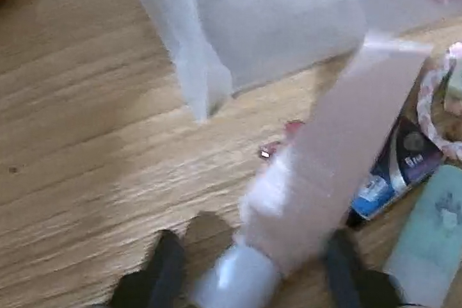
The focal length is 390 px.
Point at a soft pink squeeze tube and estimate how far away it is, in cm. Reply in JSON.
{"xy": [296, 202], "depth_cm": 12.7}
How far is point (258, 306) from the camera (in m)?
0.112
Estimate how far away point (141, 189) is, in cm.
14.7
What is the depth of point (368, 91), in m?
0.154
